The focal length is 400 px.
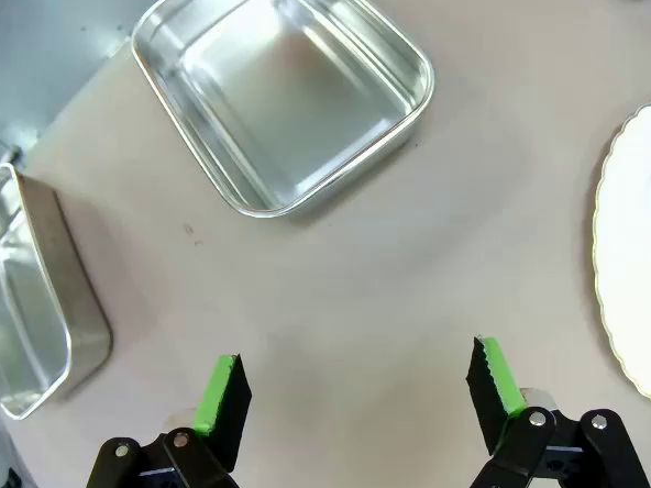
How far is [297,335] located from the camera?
0.24 m

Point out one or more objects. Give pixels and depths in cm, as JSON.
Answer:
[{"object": "table", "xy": [416, 267], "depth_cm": 23.2}, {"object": "empty steel tray", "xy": [284, 90], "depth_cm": 25.3}]

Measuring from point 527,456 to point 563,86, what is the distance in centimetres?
24.3

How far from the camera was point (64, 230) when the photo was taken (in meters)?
0.27

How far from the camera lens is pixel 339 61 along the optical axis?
0.25 metres

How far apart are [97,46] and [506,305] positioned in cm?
191.4

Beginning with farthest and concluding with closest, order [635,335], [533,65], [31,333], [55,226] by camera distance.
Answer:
1. [31,333]
2. [55,226]
3. [533,65]
4. [635,335]

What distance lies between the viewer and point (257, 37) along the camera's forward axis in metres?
0.26

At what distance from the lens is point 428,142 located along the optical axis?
23.7cm

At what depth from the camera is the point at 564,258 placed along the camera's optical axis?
215 mm

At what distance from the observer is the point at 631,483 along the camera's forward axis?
0.06 m

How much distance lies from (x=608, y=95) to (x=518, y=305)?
164 mm

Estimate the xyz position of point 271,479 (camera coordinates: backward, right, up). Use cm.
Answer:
(-23.6, -3.7, -16.0)

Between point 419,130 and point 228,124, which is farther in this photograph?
point 228,124

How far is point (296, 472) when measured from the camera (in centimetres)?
23.4

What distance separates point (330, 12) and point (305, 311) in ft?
0.66

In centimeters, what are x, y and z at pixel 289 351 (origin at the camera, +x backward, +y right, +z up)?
(-24.2, -2.2, -6.7)

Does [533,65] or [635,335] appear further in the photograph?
[533,65]
